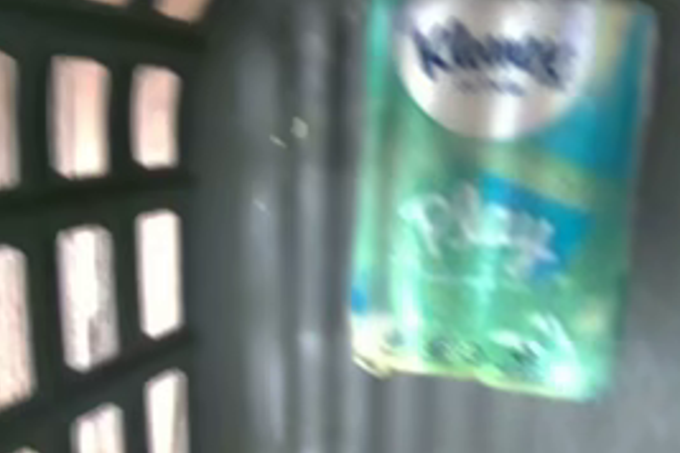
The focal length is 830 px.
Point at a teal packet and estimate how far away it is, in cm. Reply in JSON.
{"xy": [510, 69], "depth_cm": 15.0}
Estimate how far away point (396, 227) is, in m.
0.158
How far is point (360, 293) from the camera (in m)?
0.163
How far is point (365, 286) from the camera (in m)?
0.163
